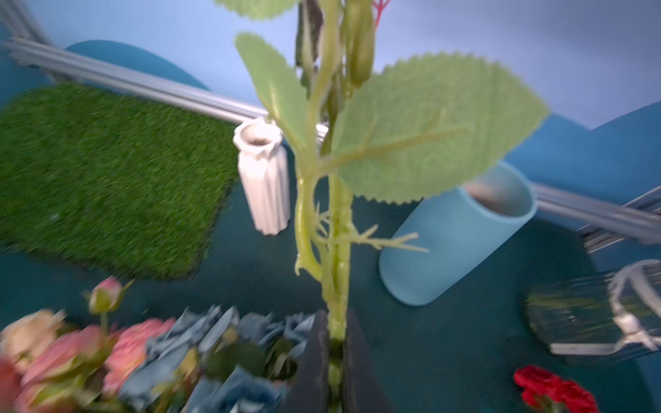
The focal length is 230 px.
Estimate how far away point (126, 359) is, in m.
0.231
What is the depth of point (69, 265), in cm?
32.3
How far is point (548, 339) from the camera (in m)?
0.313
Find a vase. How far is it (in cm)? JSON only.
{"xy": [258, 136], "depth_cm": 27.6}
